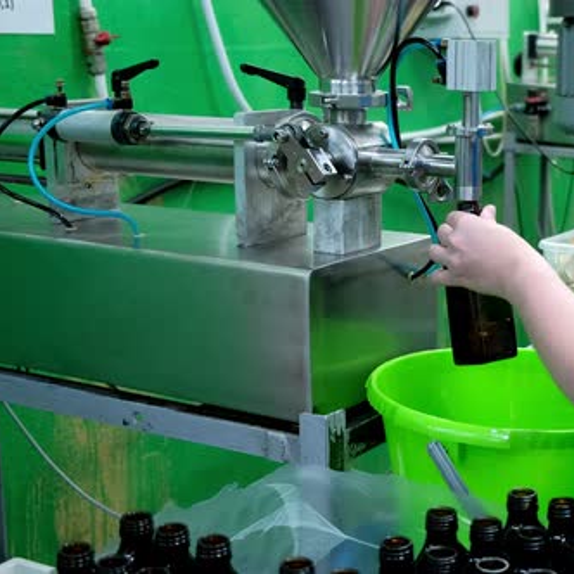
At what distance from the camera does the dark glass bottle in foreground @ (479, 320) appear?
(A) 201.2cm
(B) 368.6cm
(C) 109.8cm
(A)
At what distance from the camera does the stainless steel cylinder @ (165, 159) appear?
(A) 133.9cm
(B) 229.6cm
(B)
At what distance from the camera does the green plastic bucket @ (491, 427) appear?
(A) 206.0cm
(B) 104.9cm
(A)
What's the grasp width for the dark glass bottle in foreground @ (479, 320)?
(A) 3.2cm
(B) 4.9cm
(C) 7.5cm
(C)
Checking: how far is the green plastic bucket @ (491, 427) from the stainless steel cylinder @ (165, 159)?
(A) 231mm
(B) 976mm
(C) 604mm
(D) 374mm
(C)
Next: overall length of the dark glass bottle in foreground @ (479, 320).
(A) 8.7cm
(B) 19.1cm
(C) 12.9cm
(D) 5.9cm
(B)
